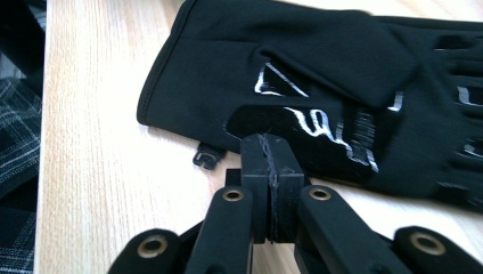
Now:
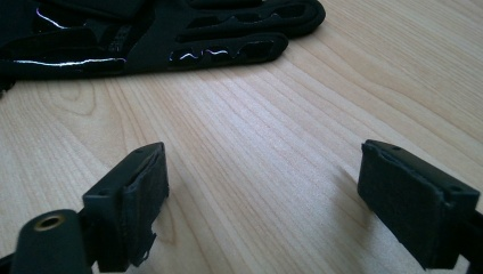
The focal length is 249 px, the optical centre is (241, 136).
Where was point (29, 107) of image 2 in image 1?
hidden
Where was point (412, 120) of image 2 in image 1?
out of view
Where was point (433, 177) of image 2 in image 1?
on the gripper
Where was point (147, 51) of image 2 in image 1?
[399, 173]
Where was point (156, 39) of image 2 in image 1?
[412, 156]
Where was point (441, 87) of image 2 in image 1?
out of view
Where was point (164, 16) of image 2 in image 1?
[423, 119]
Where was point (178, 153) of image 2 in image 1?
out of view
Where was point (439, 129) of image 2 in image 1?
out of view
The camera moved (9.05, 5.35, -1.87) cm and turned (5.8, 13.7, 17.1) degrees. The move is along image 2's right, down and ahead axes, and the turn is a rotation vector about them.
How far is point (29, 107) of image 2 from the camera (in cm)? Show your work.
In image 1: hidden, so can't triangulate
Depth by eye ~ 12.3 cm
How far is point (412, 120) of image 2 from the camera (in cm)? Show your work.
In image 1: out of view, so can't triangulate
Depth by eye ~ 11.9 cm
